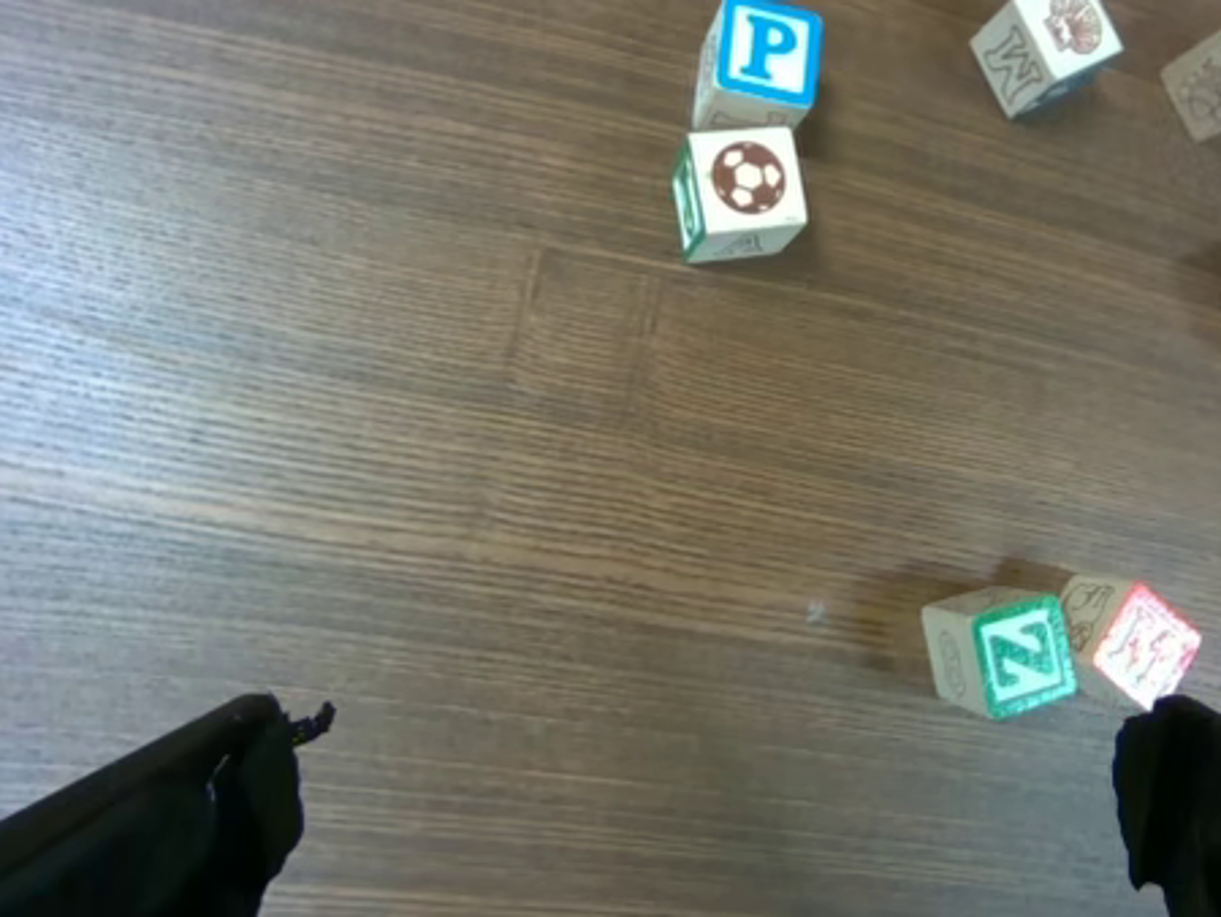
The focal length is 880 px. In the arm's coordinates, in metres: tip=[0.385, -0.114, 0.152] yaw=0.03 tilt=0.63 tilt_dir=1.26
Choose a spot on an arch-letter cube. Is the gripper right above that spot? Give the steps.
Arch-letter cube: at (997, 628)
Going straight down, the gripper lands at: (583, 618)
Offset right in the image ≈ 0.114 m
Offset up in the image ≈ 0.000 m
Image right, in the arm's axes = (cos(yaw), sin(yaw)) = (cos(0.03), sin(0.03)) = (1.000, 0.030)
Image up, in the arm's axes = (-sin(yaw), cos(yaw)) = (-0.030, 1.000)
Move = offset right × image right + offset up × image up = 0.114 × (1.000, 0.030) + 0.000 × (-0.030, 1.000) = (0.114, 0.003) m
Target = tip + move = (0.385, -0.114) + (0.114, 0.003) = (0.499, -0.111) m
Distance to move = √(0.114² + 0.003²) = 0.114 m
Lined up (within 0.02 m)? 0.114 ≥ 0.02, so no
